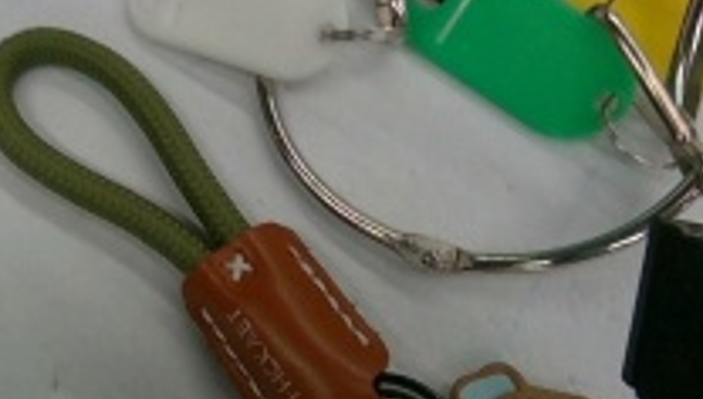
Tell me how far into the scene point 35,82 sits, measured from the camera.
=> 5.7 inches
Check whether the distance from the camera to point 471,174 exceeds 3 inches. (Y/N)
=> Y
Please compute the straight-line distance between point 35,82 and point 52,329.
=> 2.0 inches
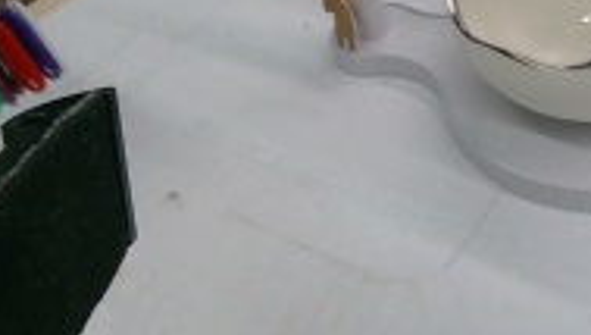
Tell me how far into the scene point 195,330 sits, measured from the camera.
=> 12.6 inches
Check whether the distance from the camera to point 107,258 exceeds 8 inches. (Y/N)
=> N
Please compute the straight-line distance between point 17,145 and point 39,48.
=> 12.0 inches
